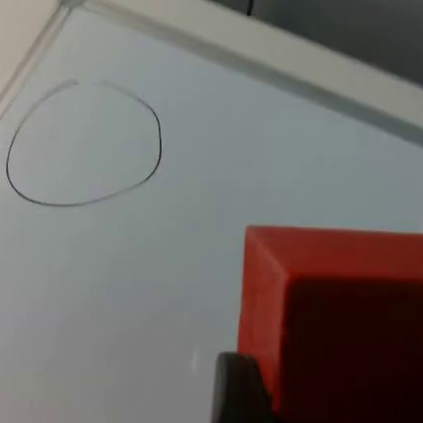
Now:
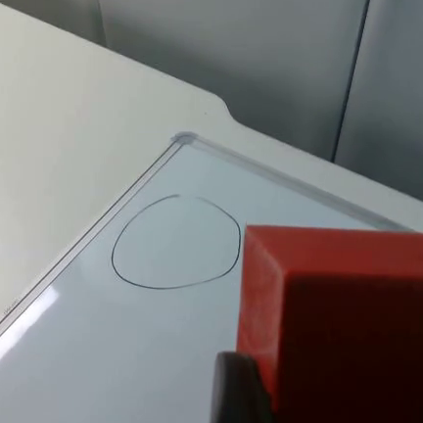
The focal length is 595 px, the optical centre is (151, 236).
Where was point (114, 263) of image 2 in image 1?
[10, 179]
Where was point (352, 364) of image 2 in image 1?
moved
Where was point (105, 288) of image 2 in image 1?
[5, 208]
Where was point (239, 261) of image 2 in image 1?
[162, 158]
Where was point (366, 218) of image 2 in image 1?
[297, 91]
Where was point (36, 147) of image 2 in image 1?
out of view
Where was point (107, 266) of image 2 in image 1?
[2, 182]
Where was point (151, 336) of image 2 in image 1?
[70, 260]
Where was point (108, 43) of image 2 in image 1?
out of view
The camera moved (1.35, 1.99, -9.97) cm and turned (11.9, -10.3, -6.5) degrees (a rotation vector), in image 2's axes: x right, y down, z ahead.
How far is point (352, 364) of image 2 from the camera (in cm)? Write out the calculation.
Match in image 1: it moved, so can't triangulate
Depth by eye ≈ 9.1 cm
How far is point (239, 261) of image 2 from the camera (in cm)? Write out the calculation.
Match in image 1: (162, 158)
Lens distortion: small
With the camera's turn undone = (162, 158) rotated by (-11.9, 10.3, 6.5) degrees = (272, 290)
Shift in x = 272 - 239 = 33 px
Pixels from centre = 272 - 151 = 121 px
Depth = (focal length × move right - pixels from centre × move ahead) / shift = (595 × 1.35 - 121 × (-9.97)) / 33 = (803.25 - (-1206.37)) / 33 = 2009.62 / 33 = 60.9 cm
